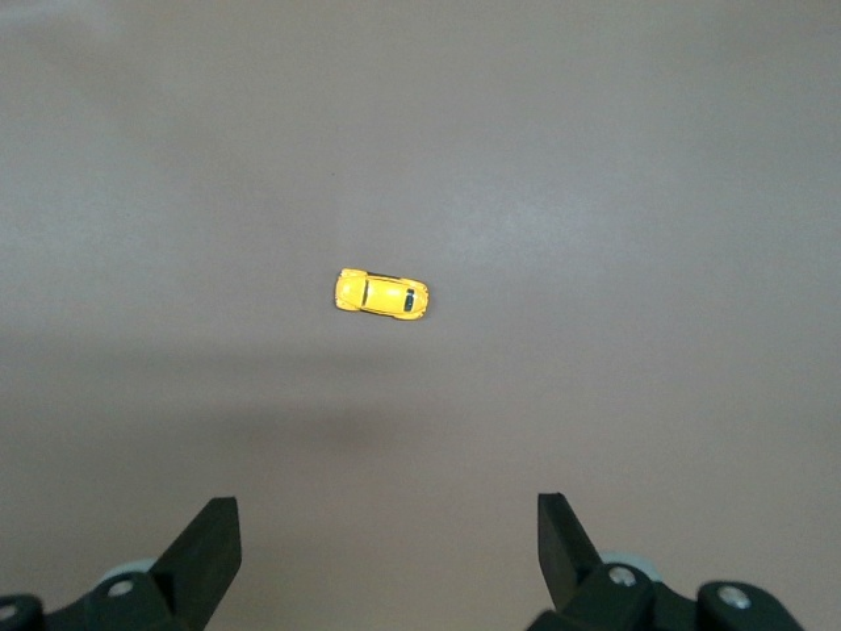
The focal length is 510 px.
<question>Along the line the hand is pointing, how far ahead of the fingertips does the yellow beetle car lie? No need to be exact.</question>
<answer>0.41 m</answer>
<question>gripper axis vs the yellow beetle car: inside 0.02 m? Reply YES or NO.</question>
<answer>NO</answer>
